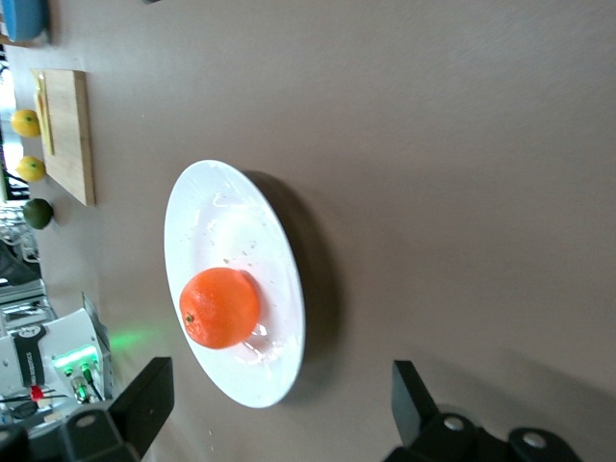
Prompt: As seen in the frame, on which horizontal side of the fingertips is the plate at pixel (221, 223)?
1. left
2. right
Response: 1

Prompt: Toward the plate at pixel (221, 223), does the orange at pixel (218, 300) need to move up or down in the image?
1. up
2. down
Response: 1

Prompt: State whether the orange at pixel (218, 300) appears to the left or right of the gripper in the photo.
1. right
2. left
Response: 2

